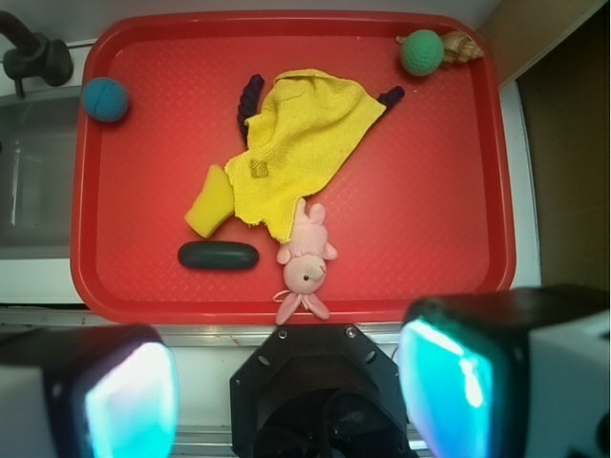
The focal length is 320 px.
Let me check the distance from the yellow cloth at (300, 143) to pixel (478, 17). Answer: ~24.3 cm
How far apart are pixel (345, 25) and pixel (305, 53) in real space, point to point? Answer: ~5.3 cm
Does the gap between the lens and the yellow cloth at (300, 143) exceed 14 cm? Reply YES or NO. Answer: YES
how far is pixel (161, 323) from pixel (36, 206) in real life Answer: ~19.0 cm
